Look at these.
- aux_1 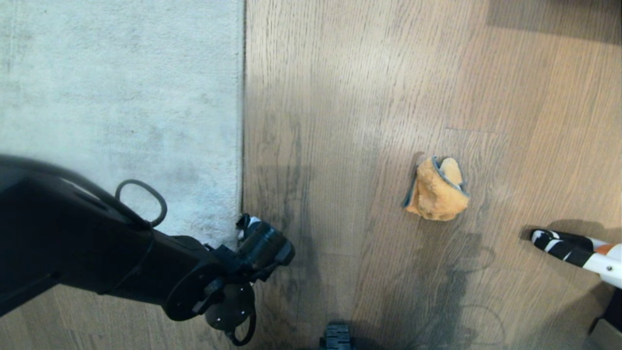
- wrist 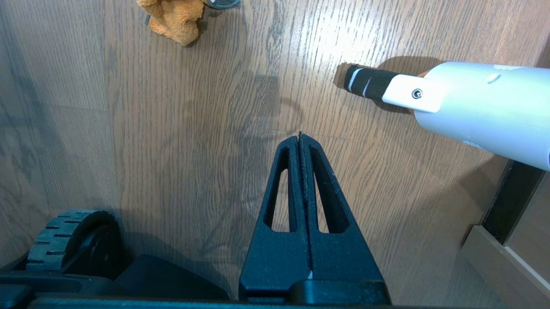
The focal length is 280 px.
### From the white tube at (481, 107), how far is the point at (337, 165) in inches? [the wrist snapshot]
8.9 in

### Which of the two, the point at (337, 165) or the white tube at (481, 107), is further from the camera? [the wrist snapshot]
The point at (337, 165)

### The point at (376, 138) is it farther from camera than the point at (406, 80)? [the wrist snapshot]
Yes

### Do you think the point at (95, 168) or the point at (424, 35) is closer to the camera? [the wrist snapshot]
The point at (424, 35)

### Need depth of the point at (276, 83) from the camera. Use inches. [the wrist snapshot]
15.5 in

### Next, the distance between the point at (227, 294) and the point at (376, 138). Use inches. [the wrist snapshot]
16.1 in

